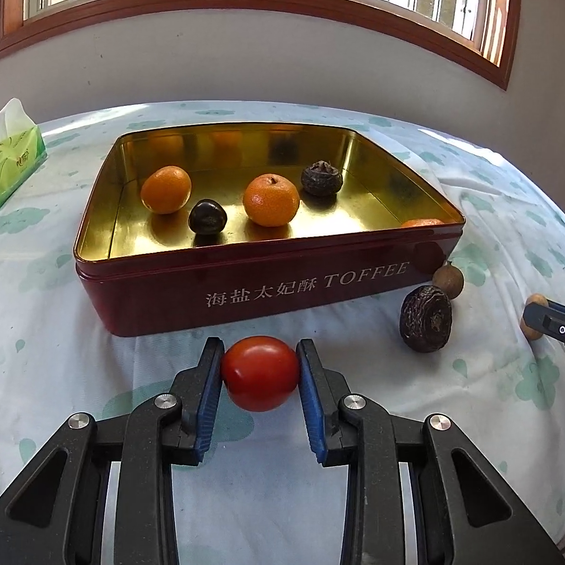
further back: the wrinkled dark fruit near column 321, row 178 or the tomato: wrinkled dark fruit
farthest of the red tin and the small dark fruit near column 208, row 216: small dark fruit
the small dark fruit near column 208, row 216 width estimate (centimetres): 2.5
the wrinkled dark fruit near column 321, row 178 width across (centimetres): 3.8
